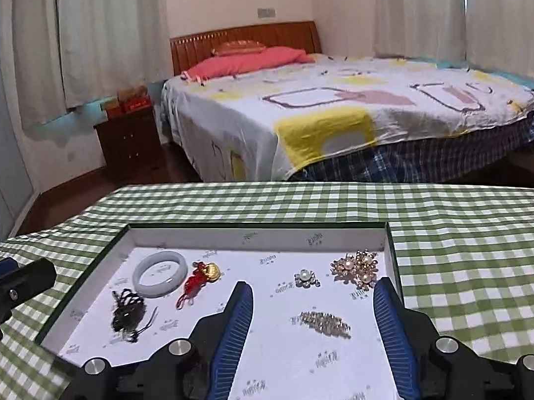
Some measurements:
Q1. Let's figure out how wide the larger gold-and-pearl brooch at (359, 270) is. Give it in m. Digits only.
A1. 0.043

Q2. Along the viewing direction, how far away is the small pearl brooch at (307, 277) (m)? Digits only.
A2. 0.287

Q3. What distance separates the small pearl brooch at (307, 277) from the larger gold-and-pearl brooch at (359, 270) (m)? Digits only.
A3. 0.050

